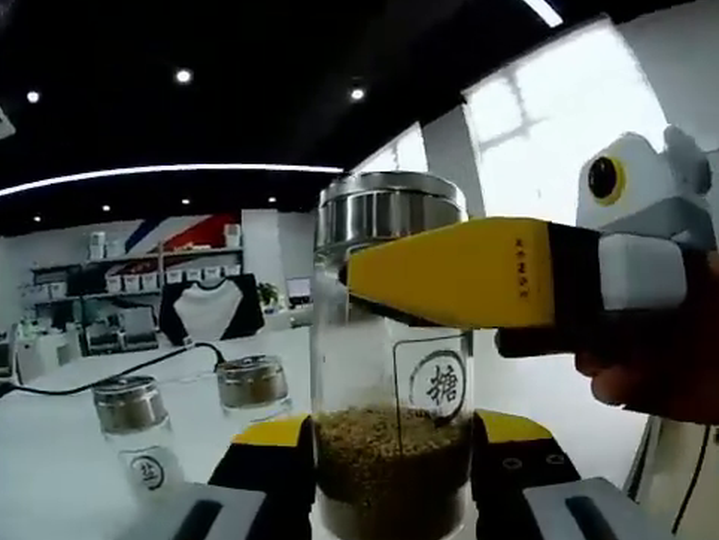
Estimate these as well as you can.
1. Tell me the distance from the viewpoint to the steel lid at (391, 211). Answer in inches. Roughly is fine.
3 in
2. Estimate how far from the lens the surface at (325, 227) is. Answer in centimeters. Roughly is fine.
10 cm
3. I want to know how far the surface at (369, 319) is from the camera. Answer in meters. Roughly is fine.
0.08 m
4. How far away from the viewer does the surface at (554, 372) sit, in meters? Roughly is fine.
0.29 m
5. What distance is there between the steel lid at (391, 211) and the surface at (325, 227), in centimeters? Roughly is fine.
2 cm
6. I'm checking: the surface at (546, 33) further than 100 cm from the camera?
yes
